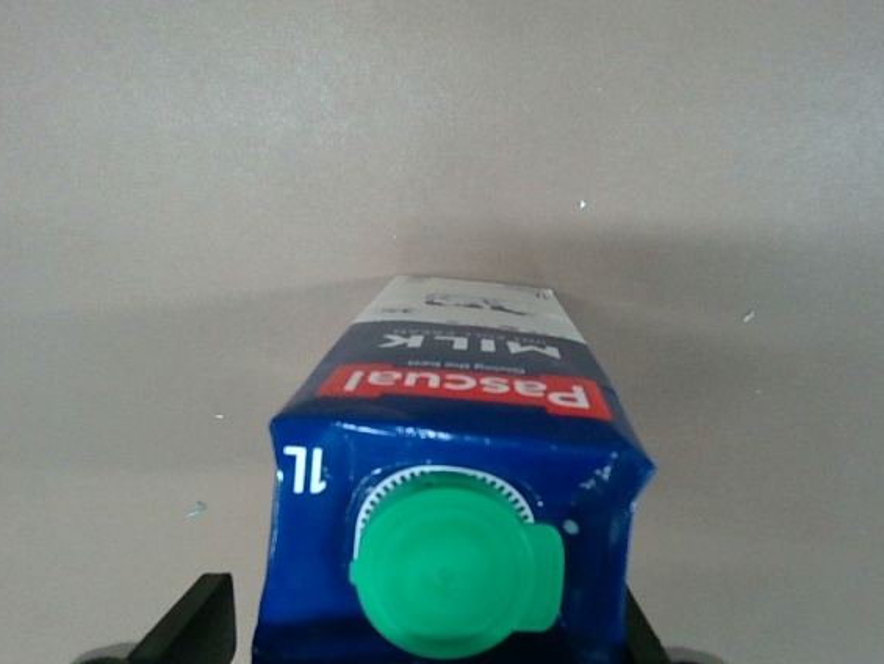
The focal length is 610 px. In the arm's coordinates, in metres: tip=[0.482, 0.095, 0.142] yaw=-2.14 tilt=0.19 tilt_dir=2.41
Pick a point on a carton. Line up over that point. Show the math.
Carton: pixel (462, 423)
Going straight down, the gripper lands at: (439, 426)
Gap right in the picture ≈ 0.015 m
Gap up in the picture ≈ 0.068 m
Picture right, in the arm's axes = (cos(yaw), sin(yaw)) = (cos(-2.14), sin(-2.14)) = (-0.539, -0.842)
Picture up, in the arm's axes = (-sin(yaw), cos(yaw)) = (0.842, -0.539)
Move = gap right × picture right + gap up × picture up = 0.015 × (-0.539, -0.842) + 0.068 × (0.842, -0.539) = (0.049, -0.049) m
New position = tip + move = (0.482, 0.095) + (0.049, -0.049) = (0.531, 0.046) m
Distance to move = √(0.049² + (-0.049)²) = 0.069 m
Lined up already (within 0.02 m)? 0.069 ≥ 0.02, so no
